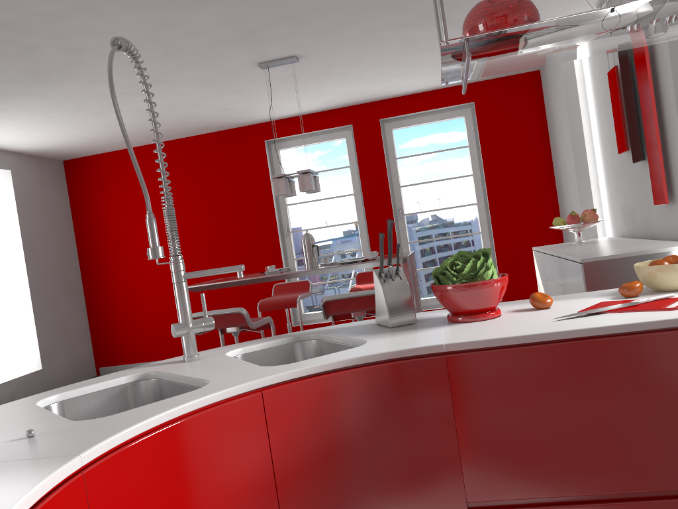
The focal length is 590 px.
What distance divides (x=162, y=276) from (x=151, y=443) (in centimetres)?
596

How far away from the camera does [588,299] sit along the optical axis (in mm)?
1789

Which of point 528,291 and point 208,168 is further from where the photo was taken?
point 208,168

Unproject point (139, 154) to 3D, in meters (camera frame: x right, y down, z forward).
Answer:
(-2.32, -1.16, 6.82)

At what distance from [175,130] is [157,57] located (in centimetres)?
232

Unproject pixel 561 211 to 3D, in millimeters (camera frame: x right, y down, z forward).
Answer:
(2245, -430, 5918)

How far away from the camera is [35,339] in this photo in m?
6.16

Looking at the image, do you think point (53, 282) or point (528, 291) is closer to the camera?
point (528, 291)

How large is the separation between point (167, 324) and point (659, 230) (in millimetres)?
5186

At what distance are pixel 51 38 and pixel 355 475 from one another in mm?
3235

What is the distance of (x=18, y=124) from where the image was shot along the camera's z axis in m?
5.20

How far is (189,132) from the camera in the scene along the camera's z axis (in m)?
6.48

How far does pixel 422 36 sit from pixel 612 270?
2.29 metres

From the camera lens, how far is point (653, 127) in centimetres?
356

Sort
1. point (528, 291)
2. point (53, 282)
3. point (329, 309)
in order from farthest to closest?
1. point (53, 282)
2. point (528, 291)
3. point (329, 309)

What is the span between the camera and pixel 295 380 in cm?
140

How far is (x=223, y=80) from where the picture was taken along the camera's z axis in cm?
478

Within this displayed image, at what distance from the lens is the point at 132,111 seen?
208 inches

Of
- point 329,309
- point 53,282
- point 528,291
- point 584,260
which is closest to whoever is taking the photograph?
point 584,260

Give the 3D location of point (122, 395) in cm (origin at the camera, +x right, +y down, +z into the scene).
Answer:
(-60, 39, 162)

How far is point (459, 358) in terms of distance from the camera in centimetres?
143

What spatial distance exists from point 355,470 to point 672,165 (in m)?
3.04

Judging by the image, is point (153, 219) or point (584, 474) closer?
point (584, 474)
